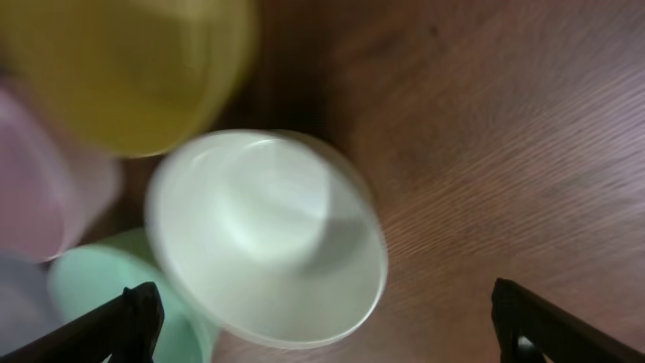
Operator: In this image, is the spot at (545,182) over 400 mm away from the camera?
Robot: no
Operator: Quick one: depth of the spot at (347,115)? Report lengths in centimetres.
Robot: Roughly 17.4 cm from the viewpoint.
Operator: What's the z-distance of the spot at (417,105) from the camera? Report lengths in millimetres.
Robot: Approximately 162 mm.
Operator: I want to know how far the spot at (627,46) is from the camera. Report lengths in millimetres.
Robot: The camera is 131 mm from the spot at (627,46).
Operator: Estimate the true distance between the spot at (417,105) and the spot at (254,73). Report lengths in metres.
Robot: About 0.089 m.
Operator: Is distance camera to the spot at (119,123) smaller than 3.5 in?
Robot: no
